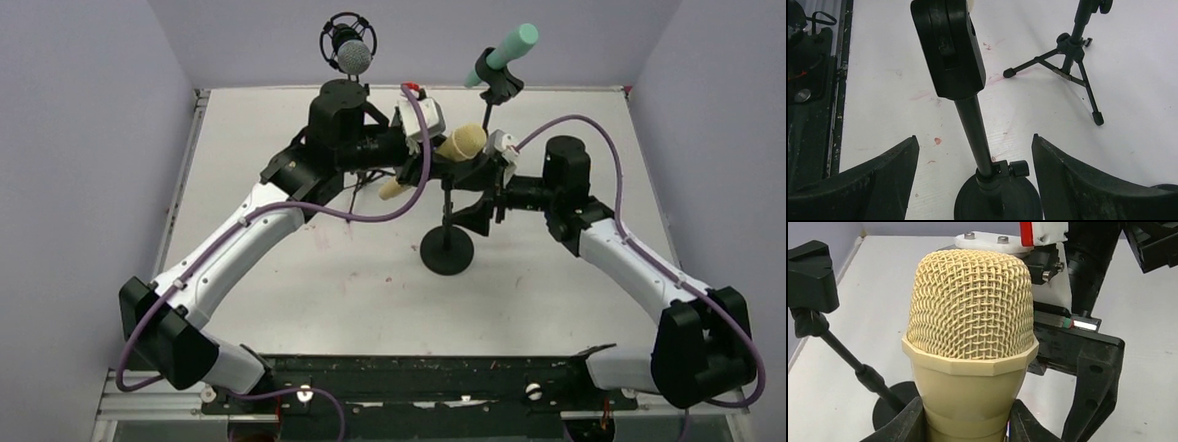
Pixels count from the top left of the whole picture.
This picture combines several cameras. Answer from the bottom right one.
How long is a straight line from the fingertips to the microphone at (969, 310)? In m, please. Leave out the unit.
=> 0.058
